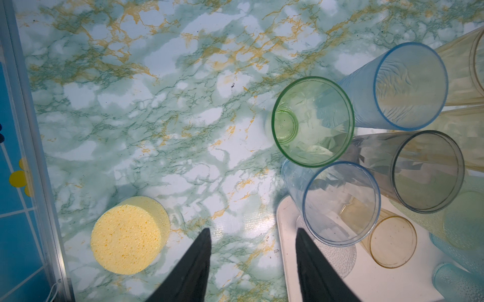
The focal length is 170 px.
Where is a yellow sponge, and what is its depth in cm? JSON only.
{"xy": [131, 230], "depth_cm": 25.8}
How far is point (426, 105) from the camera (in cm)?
18.5
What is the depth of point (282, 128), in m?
0.295
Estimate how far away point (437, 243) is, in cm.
32.6
